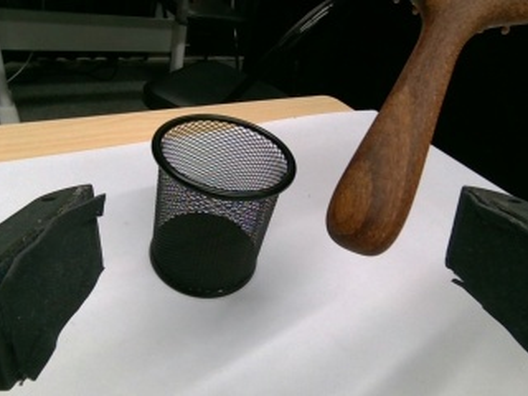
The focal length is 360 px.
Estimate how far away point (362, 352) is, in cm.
24.8
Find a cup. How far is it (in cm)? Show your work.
Pixel: (228, 169)
Edges: (221, 294), (224, 116)
Span in the image = √((224 − 221)² + (294 − 116)²) = 178 px
Real span ≈ 12.7 cm
Depth = focal length × real span / span in the image = 360 × 12.7 / 178 = 25.7 cm
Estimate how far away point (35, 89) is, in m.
1.662
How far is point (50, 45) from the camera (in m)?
1.411
